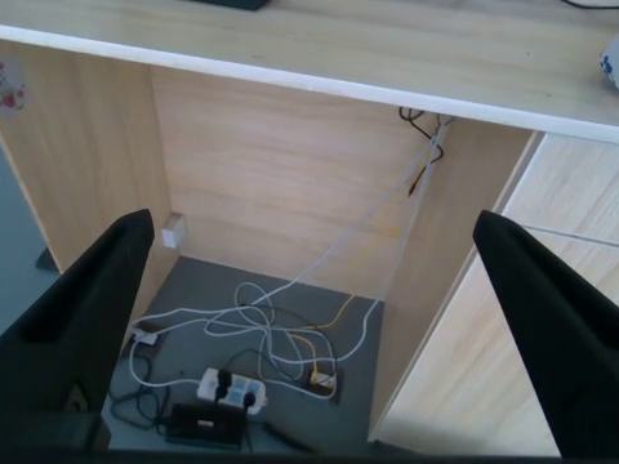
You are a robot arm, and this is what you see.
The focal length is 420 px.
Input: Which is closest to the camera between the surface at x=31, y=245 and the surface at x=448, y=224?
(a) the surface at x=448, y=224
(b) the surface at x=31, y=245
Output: a
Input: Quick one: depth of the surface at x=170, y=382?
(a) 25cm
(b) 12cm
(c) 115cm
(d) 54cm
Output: c
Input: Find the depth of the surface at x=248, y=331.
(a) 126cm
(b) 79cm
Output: a
